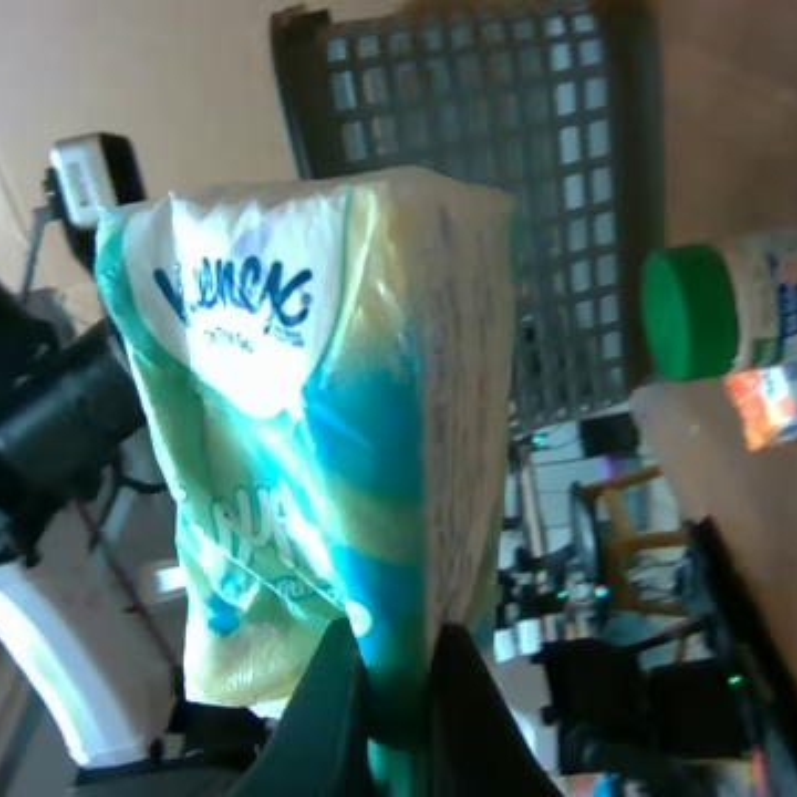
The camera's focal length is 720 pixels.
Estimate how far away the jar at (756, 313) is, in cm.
32.7
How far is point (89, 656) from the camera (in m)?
0.45
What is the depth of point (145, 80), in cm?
78.9
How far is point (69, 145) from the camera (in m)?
0.33
